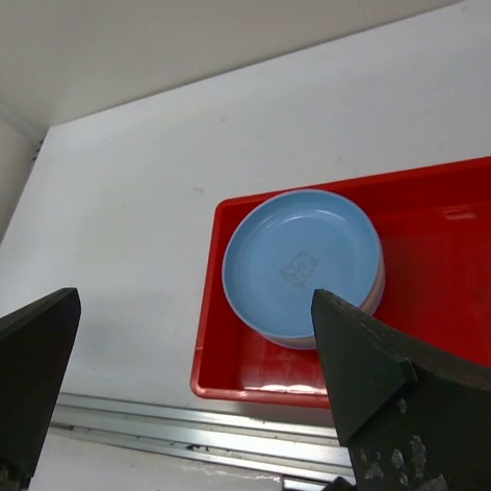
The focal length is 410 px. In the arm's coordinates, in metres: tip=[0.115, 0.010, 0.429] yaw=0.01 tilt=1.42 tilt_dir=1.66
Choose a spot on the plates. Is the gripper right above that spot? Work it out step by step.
Plates: at (303, 265)
Spot straight below the gripper: (373, 426)
Gap right in the picture ≈ -0.044 m
Gap up in the picture ≈ 0.191 m
Picture right, in the arm's axes = (cos(yaw), sin(yaw)) = (cos(0.01), sin(0.01)) = (1.000, 0.010)
Picture up, in the arm's axes = (-sin(yaw), cos(yaw)) = (-0.010, 1.000)
Move = gap right × picture right + gap up × picture up = -0.044 × (1.000, 0.010) + 0.191 × (-0.010, 1.000) = (-0.046, 0.191) m
Target = tip + move = (0.115, 0.010) + (-0.046, 0.191) = (0.069, 0.201) m
Distance to move = √((-0.046)² + 0.191²) = 0.196 m
Lined up (within 0.02 m)? 0.196 ≥ 0.02, so no
